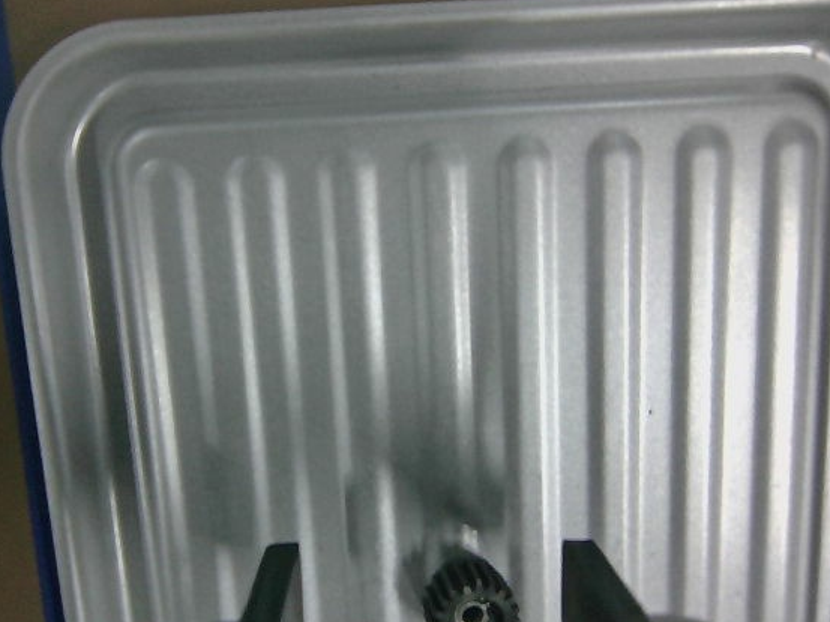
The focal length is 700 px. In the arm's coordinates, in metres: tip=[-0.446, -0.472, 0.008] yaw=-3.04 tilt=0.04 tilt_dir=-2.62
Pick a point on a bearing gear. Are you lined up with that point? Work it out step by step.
Bearing gear: at (470, 607)
Spot straight below the gripper: (424, 556)
Error right in the picture: about 0.010 m
Error up in the picture: about -0.009 m
Picture right, in the arm's axes = (cos(yaw), sin(yaw)) = (cos(-3.04), sin(-3.04)) = (-0.995, -0.101)
Picture up, in the arm's axes = (-sin(yaw), cos(yaw)) = (0.101, -0.995)
Move = error right * picture right + error up * picture up = 0.010 * (-0.995, -0.101) + (-0.009) * (0.101, -0.995) = (-0.011, 0.008) m
New position = tip + move = (-0.446, -0.472) + (-0.011, 0.008) = (-0.457, -0.464) m
Distance to move = sqrt((-0.011)^2 + 0.008^2) = 0.014 m
Lined up (within 0.02 m)? 0.014 < 0.02, so yes
